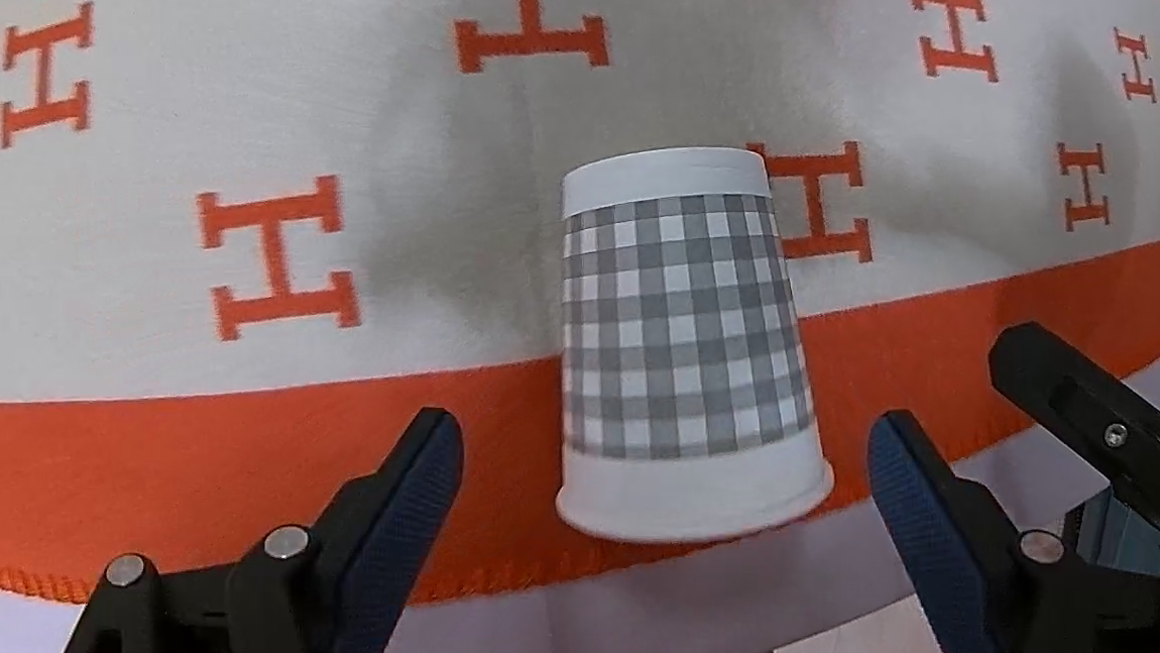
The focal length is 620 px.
Operator: Width of the grey-and-white checked paper cup seen at 683,341 please. Use a full sentence.
Robot: A gripper closing on the grey-and-white checked paper cup seen at 683,341 needs an opening of about 5.8 centimeters.
Operator: How long does the grey-and-white checked paper cup seen at 683,341 measure from end to end? Use a full sentence.
Robot: Lengthwise, the grey-and-white checked paper cup seen at 683,341 comes in at around 8.9 centimeters.
Operator: How far from the blanket seen at 156,26 is the grey-and-white checked paper cup seen at 683,341? Use a full sentence.
Robot: The vector from the grey-and-white checked paper cup seen at 683,341 to the blanket seen at 156,26 has a length of 18.7 centimeters.
